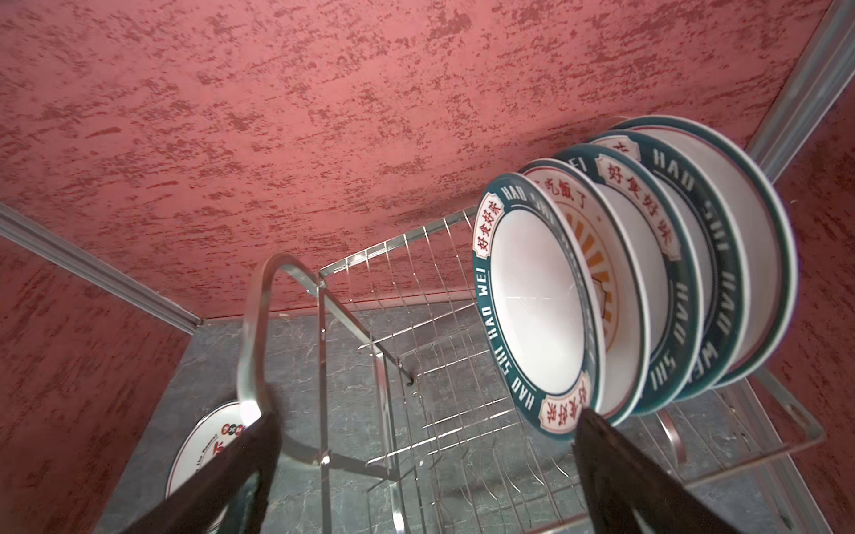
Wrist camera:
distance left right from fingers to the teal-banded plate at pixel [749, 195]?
6.3 in right
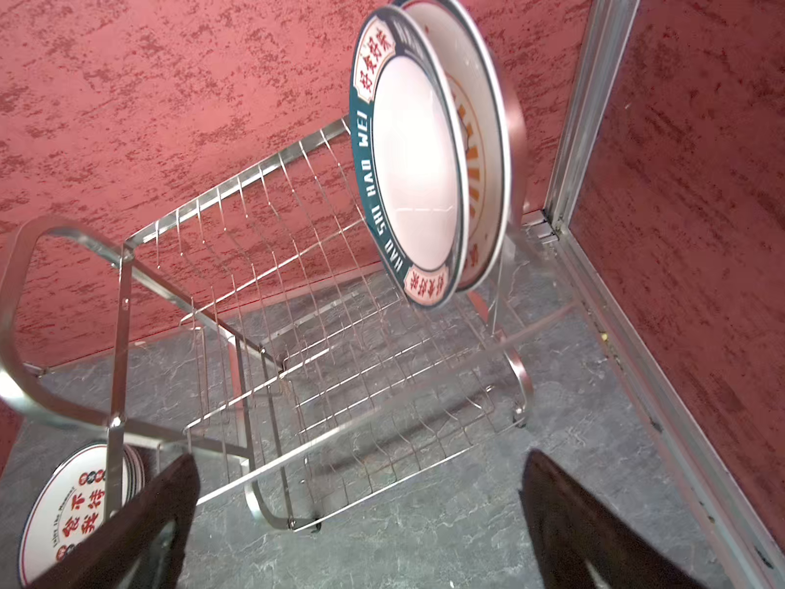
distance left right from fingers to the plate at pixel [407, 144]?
1.5 in right
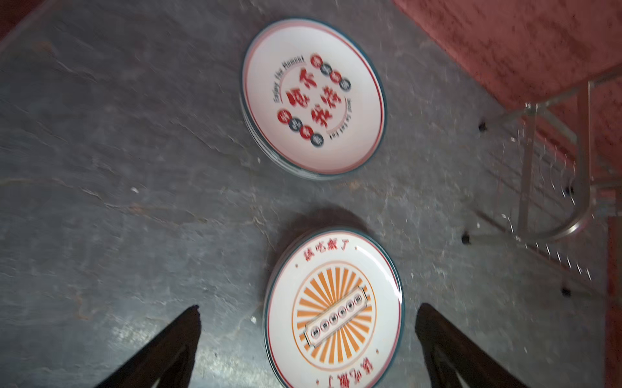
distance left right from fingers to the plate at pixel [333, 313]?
1.2 in right
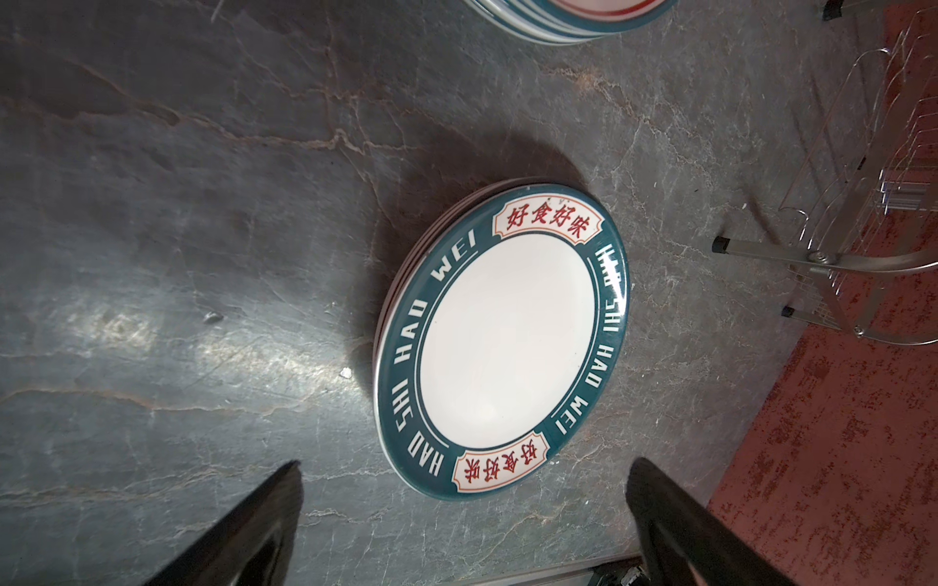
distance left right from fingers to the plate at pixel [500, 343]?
0.9 in right
